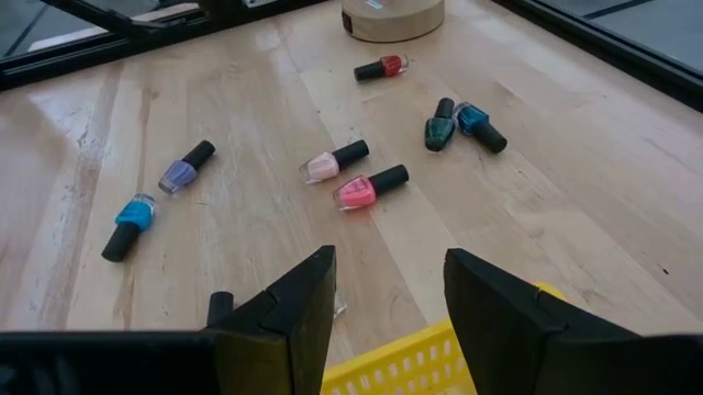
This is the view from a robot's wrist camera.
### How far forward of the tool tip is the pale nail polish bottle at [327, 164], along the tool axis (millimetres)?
Something like 197 mm.

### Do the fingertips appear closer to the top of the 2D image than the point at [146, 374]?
Yes.

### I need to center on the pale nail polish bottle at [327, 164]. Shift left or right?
My answer: left.

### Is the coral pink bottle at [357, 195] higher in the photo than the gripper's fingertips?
Yes.

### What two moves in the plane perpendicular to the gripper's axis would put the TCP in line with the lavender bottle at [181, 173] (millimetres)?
The gripper should go 166 mm left and 35 mm down.

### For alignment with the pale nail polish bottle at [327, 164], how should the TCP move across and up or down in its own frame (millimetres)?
It's 33 mm left and 23 mm down.

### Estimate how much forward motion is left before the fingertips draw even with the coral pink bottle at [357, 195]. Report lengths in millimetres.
About 163 mm, forward only.

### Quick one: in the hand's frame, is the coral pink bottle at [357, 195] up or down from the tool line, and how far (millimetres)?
Shift 39 mm down.

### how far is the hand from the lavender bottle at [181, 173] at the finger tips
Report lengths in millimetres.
Estimated at 271 mm.

